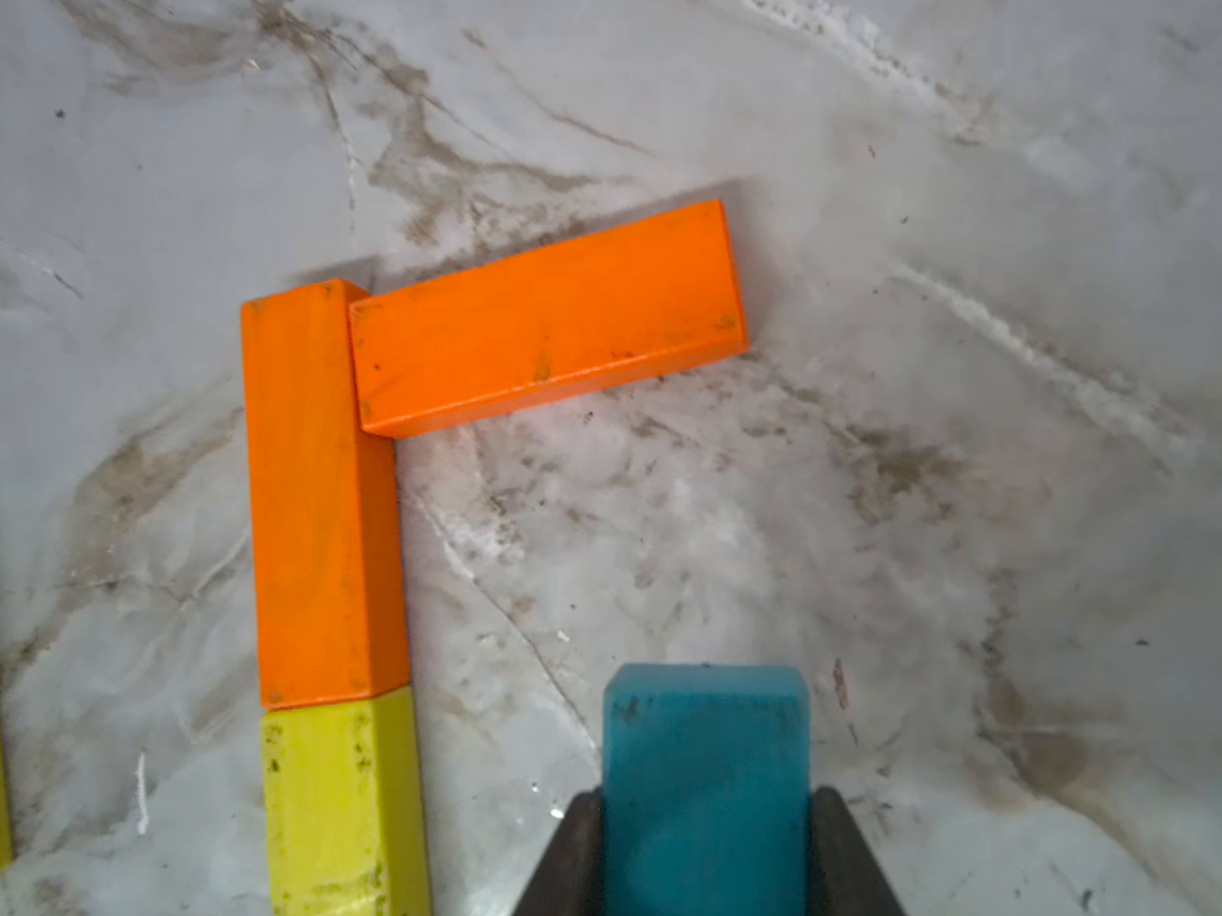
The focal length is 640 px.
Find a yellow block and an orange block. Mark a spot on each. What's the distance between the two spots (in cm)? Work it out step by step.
Yellow block: at (345, 804), depth ~ 13.6 cm
Orange block: at (616, 308), depth ~ 13.5 cm
Difference across the image ~ 11.4 cm
Depth difference = 13.6 - 13.5 = 0.1 cm
Total distance = sqrt(difference across the image**2 + depth difference**2) = sqrt(11.4**2 + 0.1**2) = 11.4 cm
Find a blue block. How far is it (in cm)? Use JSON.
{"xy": [704, 777], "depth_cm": 8.8}
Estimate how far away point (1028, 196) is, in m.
0.136
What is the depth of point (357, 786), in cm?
13.5
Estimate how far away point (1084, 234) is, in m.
0.133
